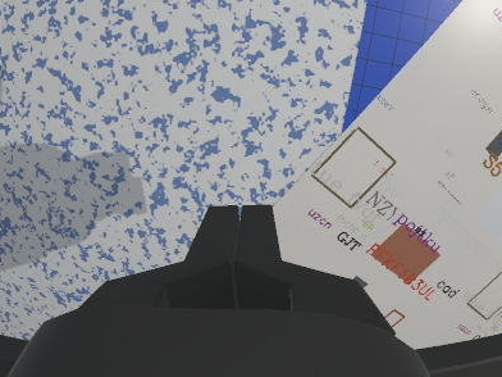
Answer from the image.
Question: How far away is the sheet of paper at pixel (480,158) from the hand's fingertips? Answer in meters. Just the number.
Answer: 0.160

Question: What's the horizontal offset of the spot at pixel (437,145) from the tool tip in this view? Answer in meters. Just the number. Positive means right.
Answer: +0.098

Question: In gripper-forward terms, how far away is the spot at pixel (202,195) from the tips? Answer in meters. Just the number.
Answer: 0.099

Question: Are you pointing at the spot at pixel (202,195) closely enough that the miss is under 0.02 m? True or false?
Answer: False

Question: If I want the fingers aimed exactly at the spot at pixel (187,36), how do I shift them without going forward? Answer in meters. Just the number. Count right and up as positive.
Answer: [-0.033, +0.050]

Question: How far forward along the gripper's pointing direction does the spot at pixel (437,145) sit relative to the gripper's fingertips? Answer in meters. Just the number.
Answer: 0.097

